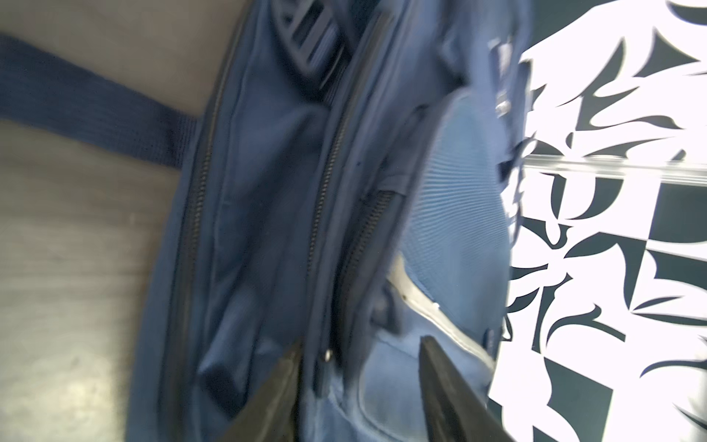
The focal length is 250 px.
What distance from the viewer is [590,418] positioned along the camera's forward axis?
579 millimetres

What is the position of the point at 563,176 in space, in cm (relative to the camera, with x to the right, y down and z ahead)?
(57.5, -9.8, 69.1)

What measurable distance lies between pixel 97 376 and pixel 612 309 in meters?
0.88

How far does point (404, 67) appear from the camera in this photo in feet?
0.33

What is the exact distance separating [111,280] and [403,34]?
0.15 m

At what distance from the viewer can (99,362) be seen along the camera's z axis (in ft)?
0.35

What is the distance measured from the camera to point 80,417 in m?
0.11

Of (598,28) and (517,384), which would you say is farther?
(517,384)

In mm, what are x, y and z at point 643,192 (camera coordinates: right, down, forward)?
(684, -47, 590)

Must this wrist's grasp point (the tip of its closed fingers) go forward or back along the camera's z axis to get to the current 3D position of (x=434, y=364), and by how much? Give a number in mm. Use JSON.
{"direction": "back", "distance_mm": 20}

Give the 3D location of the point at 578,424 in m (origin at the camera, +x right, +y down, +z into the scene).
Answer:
(0.527, 0.472, 0.591)

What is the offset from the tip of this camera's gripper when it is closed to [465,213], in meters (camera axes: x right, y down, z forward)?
(0.068, -0.051, 0.063)

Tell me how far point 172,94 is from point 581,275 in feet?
2.83

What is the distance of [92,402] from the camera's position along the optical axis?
10.8cm

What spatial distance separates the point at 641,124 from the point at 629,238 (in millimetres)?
269

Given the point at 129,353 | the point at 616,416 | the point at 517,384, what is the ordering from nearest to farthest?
the point at 129,353 < the point at 616,416 < the point at 517,384

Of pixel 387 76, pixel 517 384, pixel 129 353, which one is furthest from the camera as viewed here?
pixel 517 384

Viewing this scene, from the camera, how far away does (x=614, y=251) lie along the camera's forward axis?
1.980 feet

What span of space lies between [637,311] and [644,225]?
187 millimetres

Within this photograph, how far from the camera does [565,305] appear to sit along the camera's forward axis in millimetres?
643

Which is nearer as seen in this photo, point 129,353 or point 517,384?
point 129,353

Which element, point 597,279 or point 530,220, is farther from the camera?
point 530,220

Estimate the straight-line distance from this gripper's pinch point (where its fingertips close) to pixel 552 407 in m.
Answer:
0.83

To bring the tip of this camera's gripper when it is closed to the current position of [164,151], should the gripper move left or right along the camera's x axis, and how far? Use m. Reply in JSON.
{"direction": "left", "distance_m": 0.087}

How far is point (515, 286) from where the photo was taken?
2.350 feet

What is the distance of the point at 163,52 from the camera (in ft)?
0.34

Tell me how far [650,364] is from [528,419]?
29.6cm
